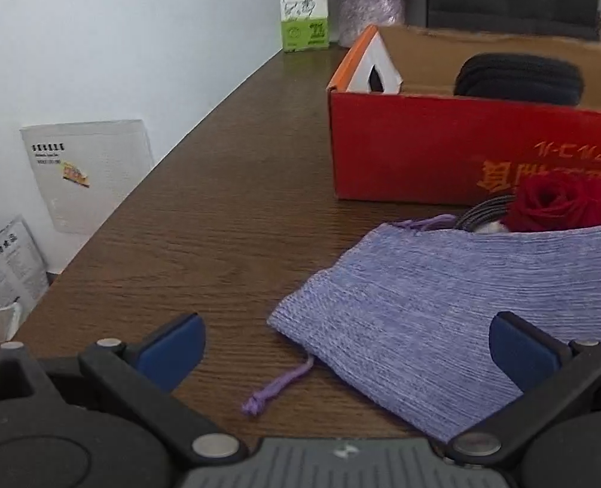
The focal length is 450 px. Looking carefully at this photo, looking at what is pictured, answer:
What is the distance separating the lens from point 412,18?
61.5 cm

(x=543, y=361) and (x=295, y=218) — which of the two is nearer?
(x=543, y=361)

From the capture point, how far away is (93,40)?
0.80 m

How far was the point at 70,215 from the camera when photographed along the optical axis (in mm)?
1127

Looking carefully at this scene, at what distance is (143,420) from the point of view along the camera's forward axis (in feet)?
0.23

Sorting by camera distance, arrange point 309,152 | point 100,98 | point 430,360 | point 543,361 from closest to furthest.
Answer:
point 543,361, point 430,360, point 309,152, point 100,98

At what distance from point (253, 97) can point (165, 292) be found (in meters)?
0.30

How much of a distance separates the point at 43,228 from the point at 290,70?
40.53 inches

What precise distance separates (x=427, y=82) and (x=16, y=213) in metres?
1.29

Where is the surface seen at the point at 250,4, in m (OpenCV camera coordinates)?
(-0.097, -0.417, 0.702)

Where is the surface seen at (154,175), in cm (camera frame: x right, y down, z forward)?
(-11.5, -5.1, 33.4)

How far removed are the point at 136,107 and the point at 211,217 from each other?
2.368 ft

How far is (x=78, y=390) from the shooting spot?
0.09 metres

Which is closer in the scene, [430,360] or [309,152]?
[430,360]

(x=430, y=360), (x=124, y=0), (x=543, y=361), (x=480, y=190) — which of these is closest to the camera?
(x=543, y=361)

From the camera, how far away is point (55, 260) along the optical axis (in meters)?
1.28

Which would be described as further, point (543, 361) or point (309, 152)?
point (309, 152)

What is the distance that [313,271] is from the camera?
22.8 centimetres

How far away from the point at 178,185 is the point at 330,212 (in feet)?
0.40

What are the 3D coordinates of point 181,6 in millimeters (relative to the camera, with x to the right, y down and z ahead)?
(-233, -435, 728)

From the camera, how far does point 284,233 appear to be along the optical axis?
25.7 centimetres

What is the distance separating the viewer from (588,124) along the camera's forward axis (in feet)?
0.65

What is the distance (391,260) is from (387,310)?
0.03 metres
